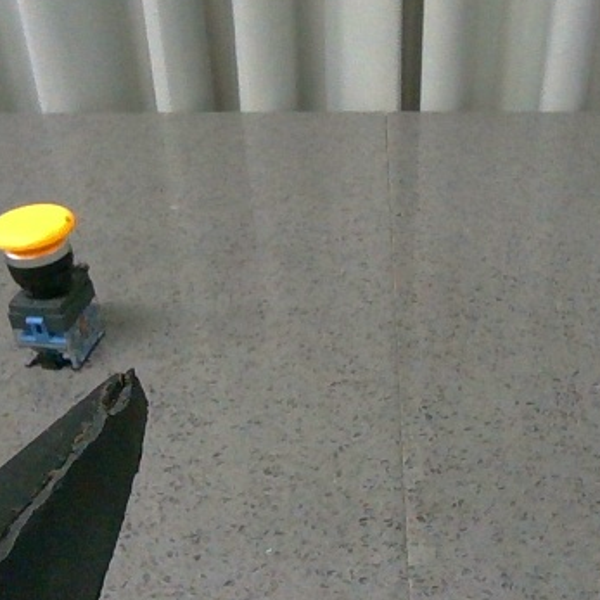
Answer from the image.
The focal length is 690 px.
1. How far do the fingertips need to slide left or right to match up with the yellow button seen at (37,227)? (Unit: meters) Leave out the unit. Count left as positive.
0.152
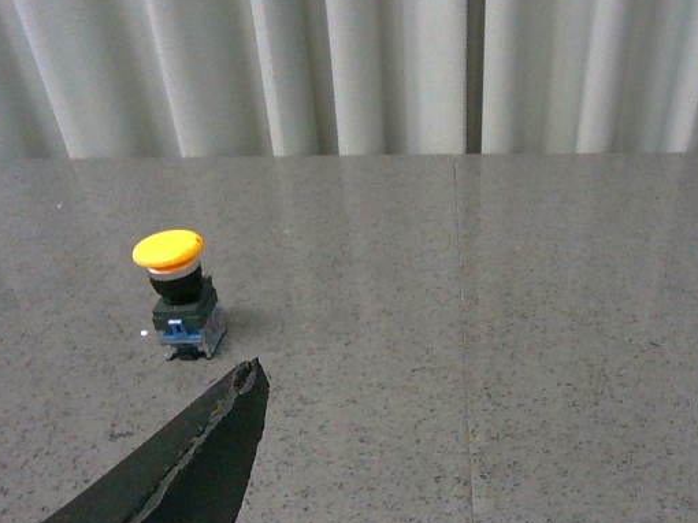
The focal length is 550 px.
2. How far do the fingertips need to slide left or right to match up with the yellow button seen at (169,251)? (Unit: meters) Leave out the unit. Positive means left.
0.157
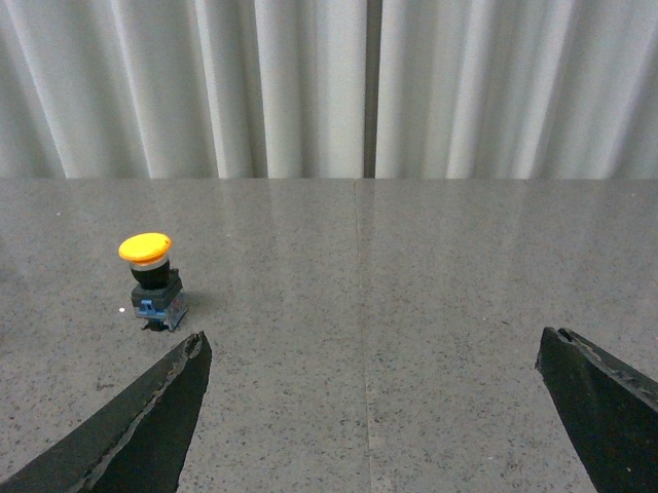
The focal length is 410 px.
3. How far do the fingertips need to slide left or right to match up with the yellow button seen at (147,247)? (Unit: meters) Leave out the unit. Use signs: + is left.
0.150
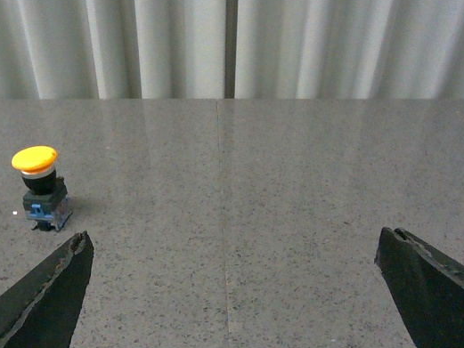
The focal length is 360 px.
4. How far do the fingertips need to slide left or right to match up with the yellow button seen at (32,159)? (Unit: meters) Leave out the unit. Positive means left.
0.155
